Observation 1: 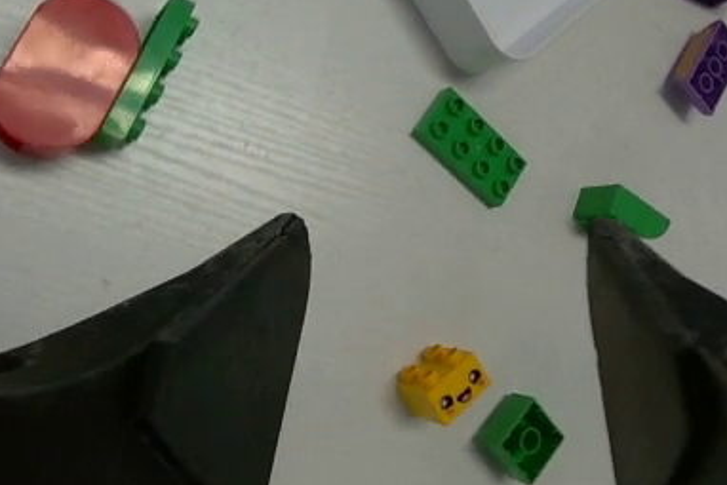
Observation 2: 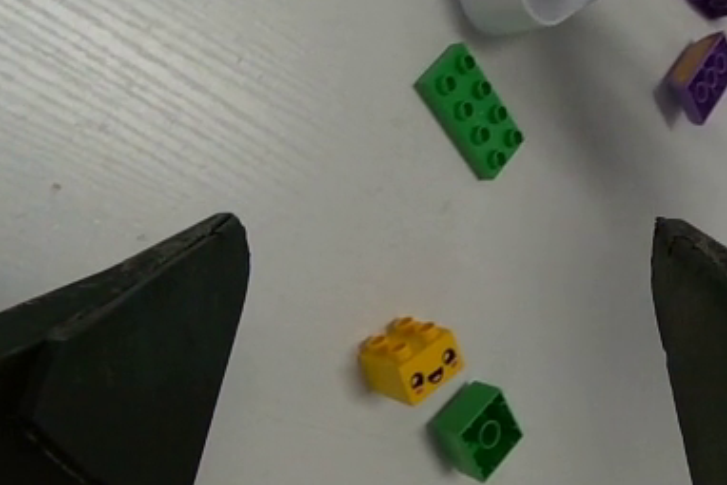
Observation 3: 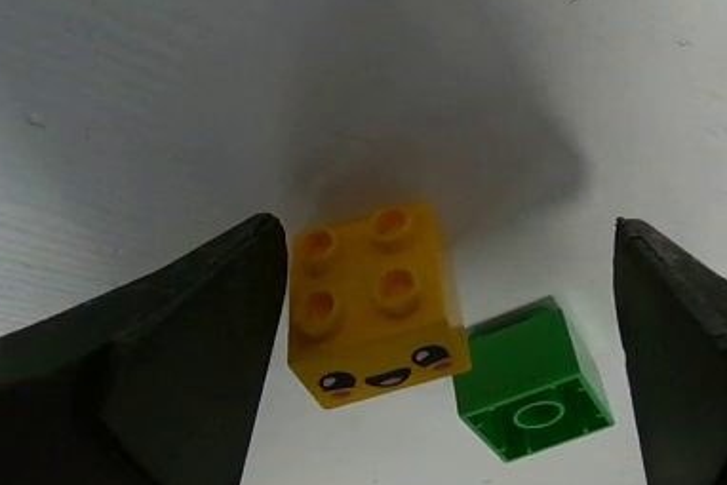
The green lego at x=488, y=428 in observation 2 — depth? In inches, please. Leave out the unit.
14.2
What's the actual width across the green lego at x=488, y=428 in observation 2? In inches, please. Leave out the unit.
1.5
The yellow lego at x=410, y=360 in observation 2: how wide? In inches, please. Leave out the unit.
1.7
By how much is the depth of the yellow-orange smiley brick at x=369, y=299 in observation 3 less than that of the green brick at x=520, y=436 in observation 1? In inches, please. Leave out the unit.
9.3
